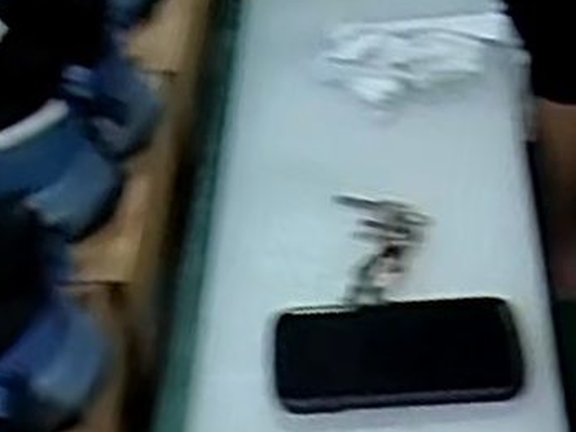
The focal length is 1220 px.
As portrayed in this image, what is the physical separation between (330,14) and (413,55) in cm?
12.4

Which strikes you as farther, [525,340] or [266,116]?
[266,116]

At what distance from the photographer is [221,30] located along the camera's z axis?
114.1 cm

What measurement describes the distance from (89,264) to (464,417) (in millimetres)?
260

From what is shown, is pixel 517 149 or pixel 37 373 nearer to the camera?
pixel 37 373

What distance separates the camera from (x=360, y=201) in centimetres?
94.5

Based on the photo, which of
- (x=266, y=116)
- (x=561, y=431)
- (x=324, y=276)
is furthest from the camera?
(x=266, y=116)

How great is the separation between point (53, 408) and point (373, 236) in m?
0.321

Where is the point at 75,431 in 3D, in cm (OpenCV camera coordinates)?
(-12.2, 12.3, 69.0)

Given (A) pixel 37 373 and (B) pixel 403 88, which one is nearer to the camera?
(A) pixel 37 373

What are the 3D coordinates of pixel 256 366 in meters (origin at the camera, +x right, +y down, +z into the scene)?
(-0.021, 0.099, 0.798)

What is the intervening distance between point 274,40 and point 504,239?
345 mm

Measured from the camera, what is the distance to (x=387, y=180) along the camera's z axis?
964 millimetres

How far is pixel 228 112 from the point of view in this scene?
1108 millimetres

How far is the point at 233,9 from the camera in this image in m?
1.203

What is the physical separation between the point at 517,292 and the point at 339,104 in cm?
26.9

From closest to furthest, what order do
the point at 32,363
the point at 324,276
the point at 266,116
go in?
1. the point at 32,363
2. the point at 324,276
3. the point at 266,116

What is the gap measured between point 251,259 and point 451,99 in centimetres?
27.0

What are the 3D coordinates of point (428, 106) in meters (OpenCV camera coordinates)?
(0.119, -0.093, 1.038)

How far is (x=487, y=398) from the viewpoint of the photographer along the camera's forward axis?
2.578 ft

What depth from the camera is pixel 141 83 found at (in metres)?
0.905

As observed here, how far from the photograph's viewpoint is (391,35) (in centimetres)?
110.3

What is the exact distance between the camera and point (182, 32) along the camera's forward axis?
3.271ft
